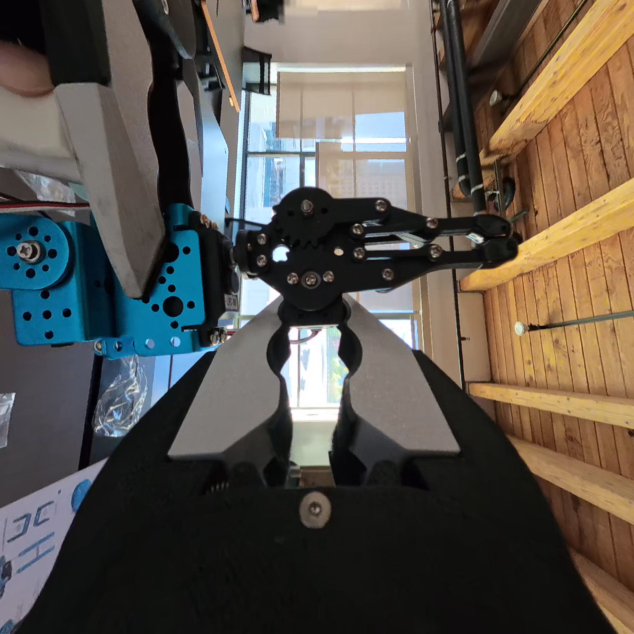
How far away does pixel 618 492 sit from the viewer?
1.600 m

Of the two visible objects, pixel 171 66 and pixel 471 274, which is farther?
pixel 471 274

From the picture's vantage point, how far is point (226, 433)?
0.068 m

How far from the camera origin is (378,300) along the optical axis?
3692mm

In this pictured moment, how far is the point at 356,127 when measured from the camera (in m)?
4.039

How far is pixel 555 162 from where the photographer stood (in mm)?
2343

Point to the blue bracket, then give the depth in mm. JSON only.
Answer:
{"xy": [97, 309], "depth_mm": 105}

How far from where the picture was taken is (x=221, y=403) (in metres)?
0.076

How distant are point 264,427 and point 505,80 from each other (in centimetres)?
439.6

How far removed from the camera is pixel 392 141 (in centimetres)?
400.6

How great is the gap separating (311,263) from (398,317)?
12.107 ft

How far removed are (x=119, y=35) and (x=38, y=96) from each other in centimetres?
3.1

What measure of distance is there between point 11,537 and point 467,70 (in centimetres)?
441.6

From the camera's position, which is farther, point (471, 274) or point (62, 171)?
point (471, 274)

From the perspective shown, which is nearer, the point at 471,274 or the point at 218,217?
the point at 218,217

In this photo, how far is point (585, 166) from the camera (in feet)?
6.789

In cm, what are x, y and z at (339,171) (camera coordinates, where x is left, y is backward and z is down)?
(-31.7, -402.1, -211.6)

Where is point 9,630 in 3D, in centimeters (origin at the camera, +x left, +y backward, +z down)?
(36.6, -33.1, 37.3)
